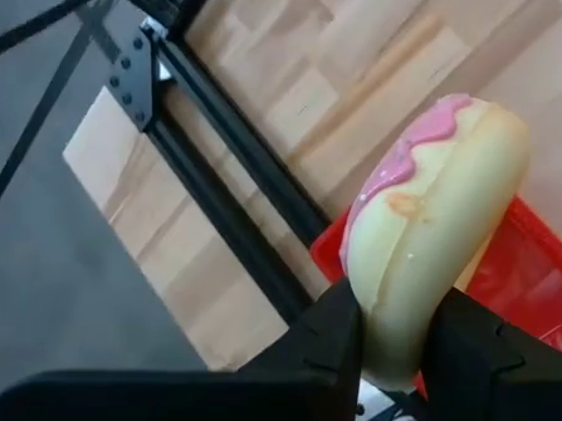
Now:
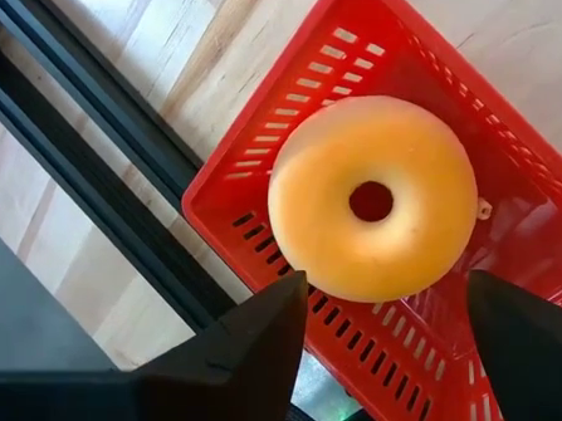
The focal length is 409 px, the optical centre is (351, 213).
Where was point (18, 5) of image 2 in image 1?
[198, 82]
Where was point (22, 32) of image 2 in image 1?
[197, 99]
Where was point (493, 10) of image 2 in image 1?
[529, 115]
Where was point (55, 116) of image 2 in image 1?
[201, 156]
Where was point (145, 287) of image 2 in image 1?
[249, 287]
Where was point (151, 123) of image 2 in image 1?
[278, 166]
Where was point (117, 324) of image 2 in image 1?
[214, 320]
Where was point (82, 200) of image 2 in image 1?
[215, 218]
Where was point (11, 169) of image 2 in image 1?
[149, 192]
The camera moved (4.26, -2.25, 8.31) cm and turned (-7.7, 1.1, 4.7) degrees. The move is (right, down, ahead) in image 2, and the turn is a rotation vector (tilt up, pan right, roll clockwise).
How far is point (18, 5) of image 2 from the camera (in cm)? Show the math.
Match in image 1: (198, 82)
Lens distortion: small
Without the rotation = (198, 82) rotated by (7.7, -1.1, -4.7) degrees = (167, 31)
Disparity in x = 167 - 18 = 149 px
Pixels from centre = 167 - 351 = -184 px
Depth = (focal length * move right - pixels from centre * move ahead) / disparity = (409 * 4.26 - (-184) * 8.31) / 149 = (1742.34 - (-1529.04)) / 149 = 3271.38 / 149 = 22.0 cm
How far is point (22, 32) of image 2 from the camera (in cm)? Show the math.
Match in image 1: (197, 99)
Lens distortion: too large to triangulate
Depth by eye: about 21.7 cm
